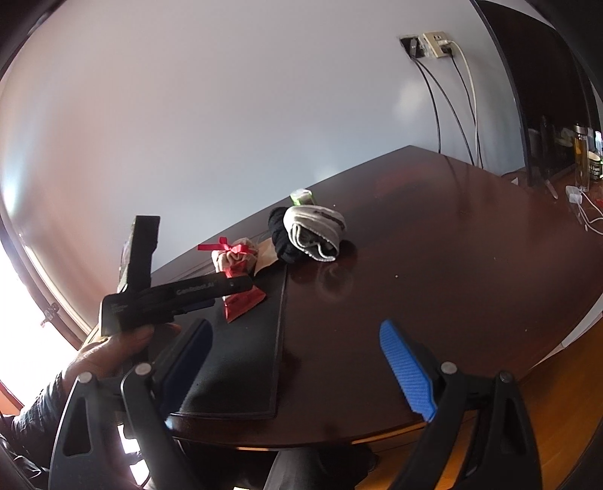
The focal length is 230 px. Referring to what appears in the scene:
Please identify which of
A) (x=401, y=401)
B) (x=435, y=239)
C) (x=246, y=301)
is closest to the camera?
(x=401, y=401)

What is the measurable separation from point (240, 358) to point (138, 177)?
69.6cm

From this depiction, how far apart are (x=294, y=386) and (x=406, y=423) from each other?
0.09 m

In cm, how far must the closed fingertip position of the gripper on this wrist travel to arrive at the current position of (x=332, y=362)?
6.4

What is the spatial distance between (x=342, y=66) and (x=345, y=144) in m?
0.22

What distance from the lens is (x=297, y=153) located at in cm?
56.2

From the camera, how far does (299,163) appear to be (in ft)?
1.89

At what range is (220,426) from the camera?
0.15m

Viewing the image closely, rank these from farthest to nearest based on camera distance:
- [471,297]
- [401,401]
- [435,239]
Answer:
[435,239] > [471,297] > [401,401]

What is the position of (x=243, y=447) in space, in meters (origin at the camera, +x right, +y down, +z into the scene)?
(-0.040, 0.151, 0.133)

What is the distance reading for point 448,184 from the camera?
0.918ft

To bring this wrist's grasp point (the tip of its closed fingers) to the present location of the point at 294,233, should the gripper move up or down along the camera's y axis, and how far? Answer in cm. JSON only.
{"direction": "up", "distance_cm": 6.3}

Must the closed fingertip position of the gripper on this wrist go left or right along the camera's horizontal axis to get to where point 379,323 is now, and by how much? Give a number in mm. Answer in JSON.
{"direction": "right", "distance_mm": 67}

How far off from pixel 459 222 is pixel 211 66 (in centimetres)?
65.5

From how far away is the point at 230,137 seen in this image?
540mm

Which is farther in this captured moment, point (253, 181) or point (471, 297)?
point (253, 181)

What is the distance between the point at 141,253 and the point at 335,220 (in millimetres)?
219

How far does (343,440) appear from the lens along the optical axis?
110 millimetres

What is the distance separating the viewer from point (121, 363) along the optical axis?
132 millimetres

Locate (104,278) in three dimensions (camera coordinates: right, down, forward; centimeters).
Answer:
(-93.3, 10.6, 84.7)

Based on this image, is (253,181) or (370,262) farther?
(253,181)

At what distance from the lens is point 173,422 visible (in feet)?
0.56

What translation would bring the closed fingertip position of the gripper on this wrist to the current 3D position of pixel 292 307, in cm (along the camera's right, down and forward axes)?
(-0.4, 1.7, 11.5)

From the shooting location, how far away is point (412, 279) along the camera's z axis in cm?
18.9

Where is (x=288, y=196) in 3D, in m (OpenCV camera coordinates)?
(-0.017, -0.169, 0.626)

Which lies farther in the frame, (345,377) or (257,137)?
(257,137)

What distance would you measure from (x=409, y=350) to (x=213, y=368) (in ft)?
0.69
